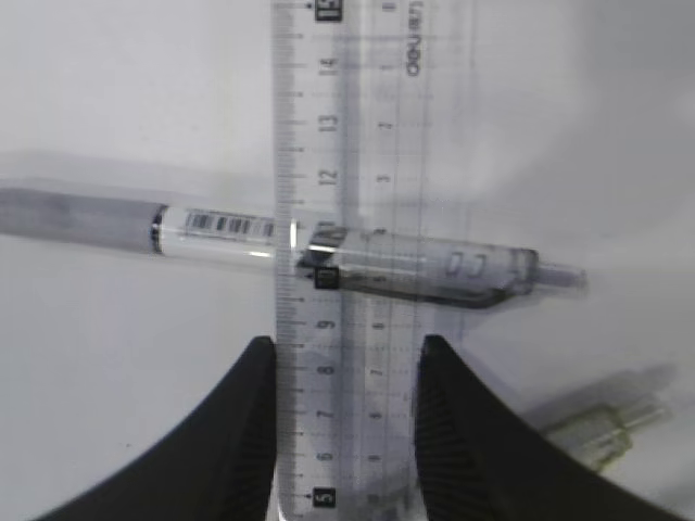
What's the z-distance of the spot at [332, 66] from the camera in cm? Close to 10.8 cm.
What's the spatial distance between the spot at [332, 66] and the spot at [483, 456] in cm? That's roughly 7.6 cm.
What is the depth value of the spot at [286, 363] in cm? I'd say 11.6 cm.
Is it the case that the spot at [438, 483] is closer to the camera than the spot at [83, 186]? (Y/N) Y
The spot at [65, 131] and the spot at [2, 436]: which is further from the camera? The spot at [2, 436] is the more distant one.
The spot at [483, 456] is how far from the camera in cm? Roughly 7.3 cm.
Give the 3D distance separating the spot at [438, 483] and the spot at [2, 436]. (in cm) ~12.3 cm
